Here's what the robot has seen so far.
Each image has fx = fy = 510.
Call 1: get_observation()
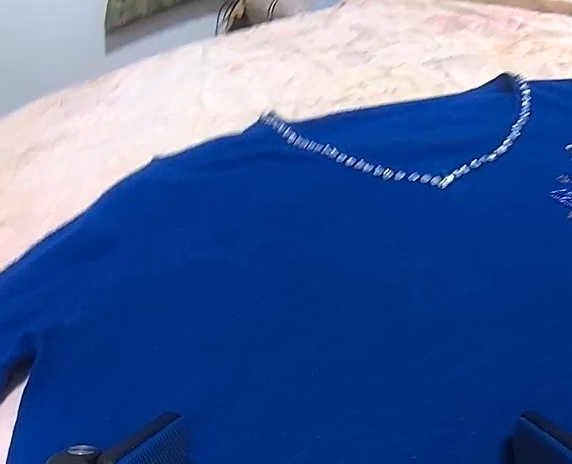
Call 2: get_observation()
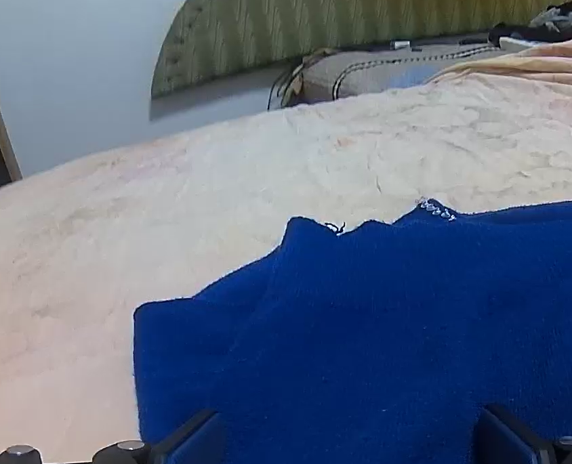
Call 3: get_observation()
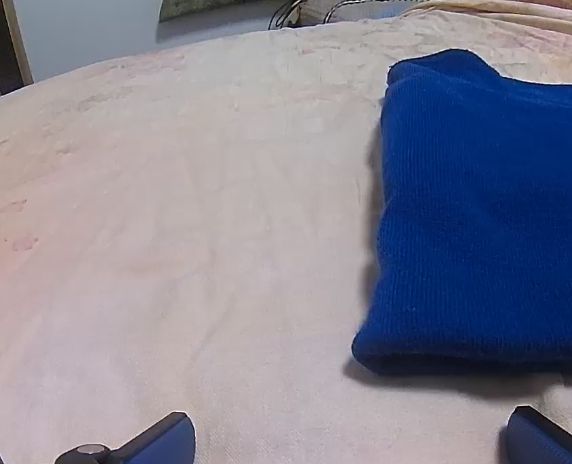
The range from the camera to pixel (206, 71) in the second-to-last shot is 1244 millimeters.
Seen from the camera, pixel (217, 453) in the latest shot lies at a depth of 140 millimeters.
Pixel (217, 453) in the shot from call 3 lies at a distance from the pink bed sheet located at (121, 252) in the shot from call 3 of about 135 millimeters.
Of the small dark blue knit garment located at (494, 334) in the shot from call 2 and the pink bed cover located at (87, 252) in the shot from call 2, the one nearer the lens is the small dark blue knit garment.
